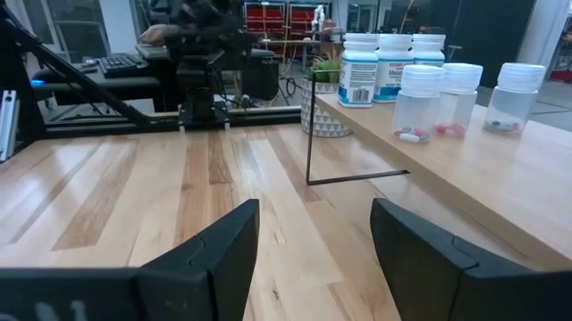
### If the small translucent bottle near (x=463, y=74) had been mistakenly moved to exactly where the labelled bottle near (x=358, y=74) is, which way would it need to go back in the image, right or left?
right

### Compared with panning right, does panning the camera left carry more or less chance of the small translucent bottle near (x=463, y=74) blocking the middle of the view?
less

